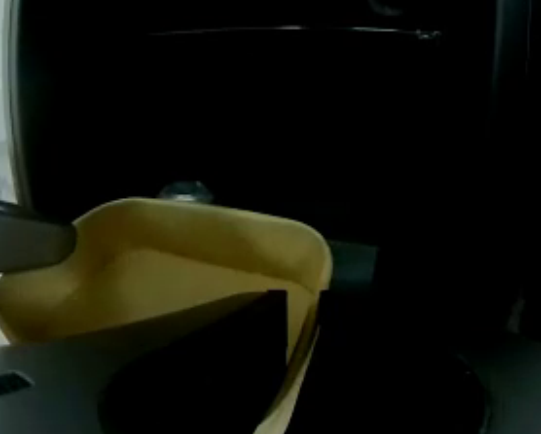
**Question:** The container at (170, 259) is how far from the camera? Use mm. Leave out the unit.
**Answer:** 188

